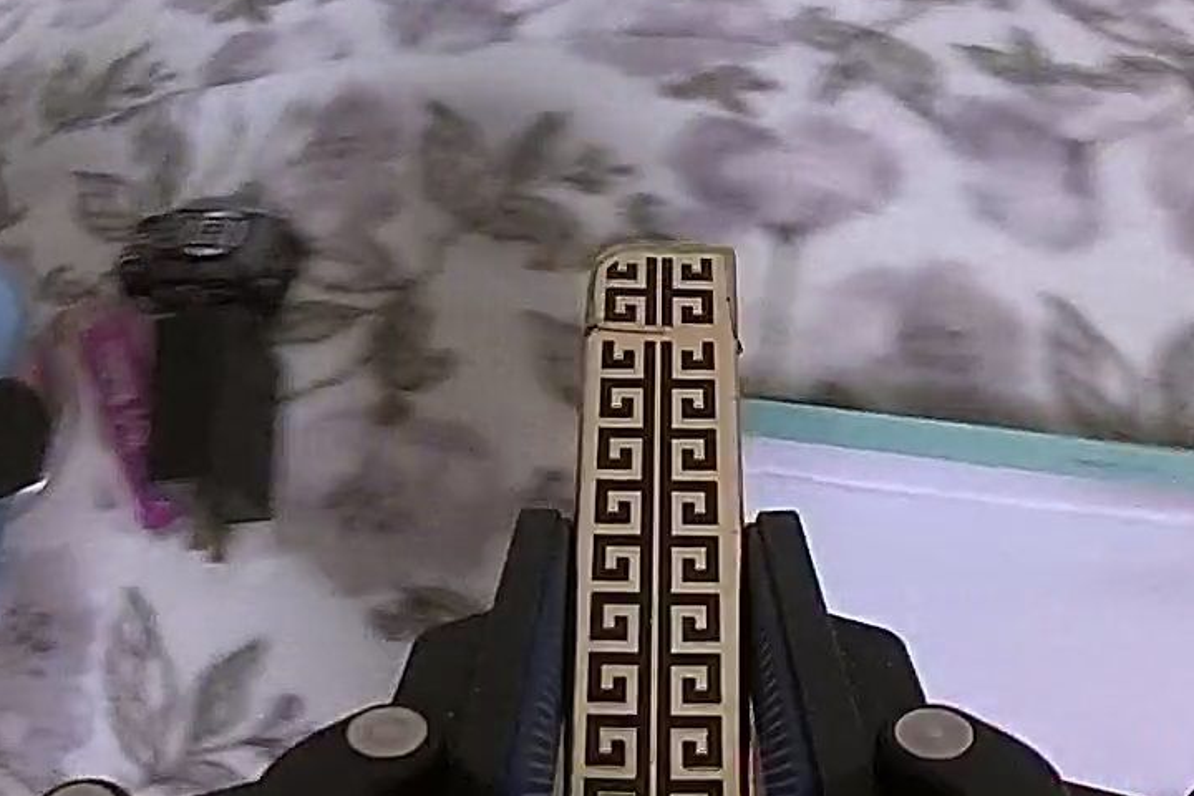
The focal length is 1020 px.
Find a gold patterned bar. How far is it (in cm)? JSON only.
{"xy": [659, 670], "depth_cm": 10.6}
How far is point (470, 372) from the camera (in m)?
0.297
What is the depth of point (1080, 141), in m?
0.315
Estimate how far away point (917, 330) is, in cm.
28.6
